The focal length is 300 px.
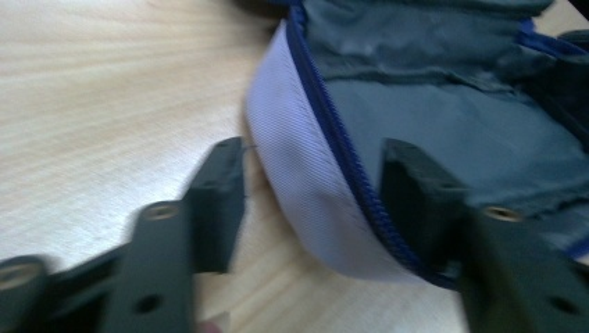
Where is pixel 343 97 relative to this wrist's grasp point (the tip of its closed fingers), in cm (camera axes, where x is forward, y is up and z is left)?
(4.2, 3.0, -2.0)

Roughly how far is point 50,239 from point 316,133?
0.290ft

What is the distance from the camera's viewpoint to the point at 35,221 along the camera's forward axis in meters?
0.093

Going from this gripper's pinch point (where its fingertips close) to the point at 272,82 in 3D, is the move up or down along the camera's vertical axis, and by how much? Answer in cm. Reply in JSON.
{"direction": "up", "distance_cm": 2.8}

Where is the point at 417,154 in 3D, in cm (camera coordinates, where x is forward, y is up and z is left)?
(9.3, 0.4, -3.8)

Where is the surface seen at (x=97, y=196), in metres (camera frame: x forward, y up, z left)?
(0.101, -0.010, 0.067)

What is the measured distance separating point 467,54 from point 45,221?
0.756 ft

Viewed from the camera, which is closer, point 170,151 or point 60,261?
point 60,261

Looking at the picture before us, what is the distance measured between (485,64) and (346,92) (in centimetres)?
11.8

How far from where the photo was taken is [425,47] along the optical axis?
0.584 ft

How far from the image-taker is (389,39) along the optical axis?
16.6 cm

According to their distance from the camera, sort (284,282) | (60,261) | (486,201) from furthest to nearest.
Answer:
(486,201)
(284,282)
(60,261)

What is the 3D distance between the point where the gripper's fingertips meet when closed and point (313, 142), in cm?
1.2

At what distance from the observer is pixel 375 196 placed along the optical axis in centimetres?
8.3

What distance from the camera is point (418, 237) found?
0.256 feet

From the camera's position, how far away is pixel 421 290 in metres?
0.130

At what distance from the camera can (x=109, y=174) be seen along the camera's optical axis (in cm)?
10.6

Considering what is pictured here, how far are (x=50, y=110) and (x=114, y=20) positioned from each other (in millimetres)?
52

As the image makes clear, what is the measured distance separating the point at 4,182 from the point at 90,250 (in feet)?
0.112

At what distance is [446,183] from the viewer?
0.076 meters

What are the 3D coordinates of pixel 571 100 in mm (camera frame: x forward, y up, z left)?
(198, 44, -183)

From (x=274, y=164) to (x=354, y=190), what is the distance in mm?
36

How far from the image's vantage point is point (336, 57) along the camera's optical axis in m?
0.154

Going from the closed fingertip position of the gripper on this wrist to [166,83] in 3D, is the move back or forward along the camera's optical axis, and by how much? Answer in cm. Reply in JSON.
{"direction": "forward", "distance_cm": 2.0}

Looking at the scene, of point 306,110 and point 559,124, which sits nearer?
point 306,110

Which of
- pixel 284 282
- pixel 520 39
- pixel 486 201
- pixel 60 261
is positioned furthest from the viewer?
pixel 520 39

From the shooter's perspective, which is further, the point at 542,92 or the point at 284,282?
the point at 542,92
